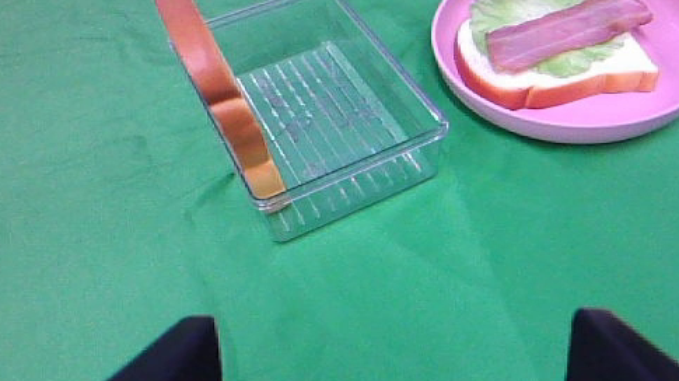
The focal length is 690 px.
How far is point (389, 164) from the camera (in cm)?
44.8
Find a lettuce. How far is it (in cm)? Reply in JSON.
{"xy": [513, 3], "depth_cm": 55.3}
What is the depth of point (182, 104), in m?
0.53
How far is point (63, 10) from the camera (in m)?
0.63
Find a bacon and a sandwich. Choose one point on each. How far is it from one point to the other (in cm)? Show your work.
Bacon: pixel (612, 13), depth ≈ 52.2 cm
Sandwich: pixel (550, 42), depth ≈ 50.2 cm
Difference in the image plane ≈ 5.7 cm
Depth difference = 52.2 - 50.2 = 2.0 cm
Total distance = sqrt(difference in the image plane^2 + depth difference^2) = sqrt(5.7^2 + 2.0^2) = 6.0 cm
